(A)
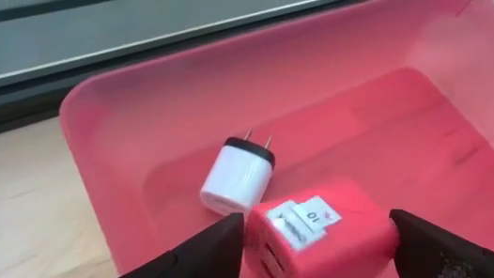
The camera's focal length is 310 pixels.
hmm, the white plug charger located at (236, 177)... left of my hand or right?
Left
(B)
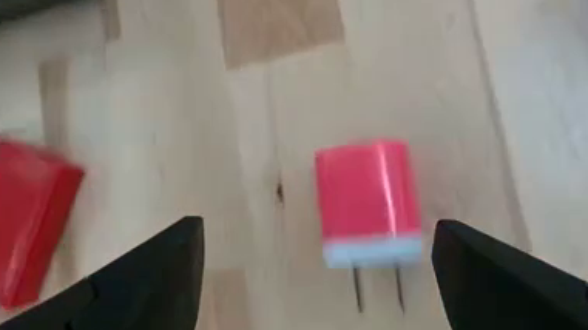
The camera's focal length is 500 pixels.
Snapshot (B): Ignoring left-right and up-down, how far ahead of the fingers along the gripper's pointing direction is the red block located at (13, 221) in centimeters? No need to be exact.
About 8 cm
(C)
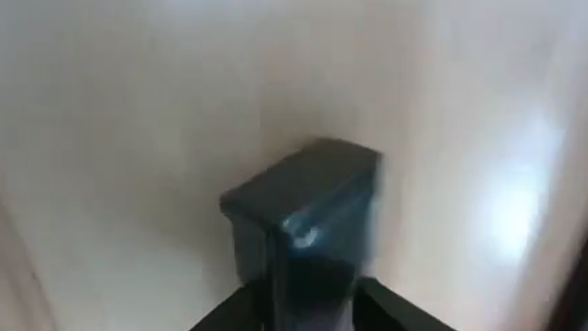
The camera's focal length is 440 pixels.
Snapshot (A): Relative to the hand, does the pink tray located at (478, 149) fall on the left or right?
Right
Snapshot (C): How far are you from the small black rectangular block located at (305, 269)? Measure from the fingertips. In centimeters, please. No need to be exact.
About 2 cm
